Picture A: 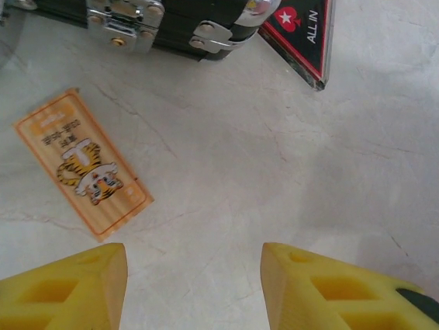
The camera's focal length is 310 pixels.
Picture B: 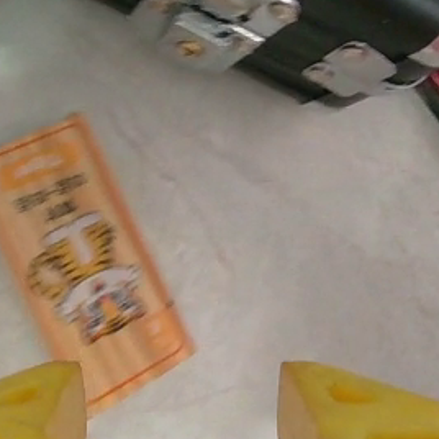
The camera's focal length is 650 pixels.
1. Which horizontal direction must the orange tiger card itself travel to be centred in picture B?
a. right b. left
a
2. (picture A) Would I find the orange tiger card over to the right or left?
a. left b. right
a
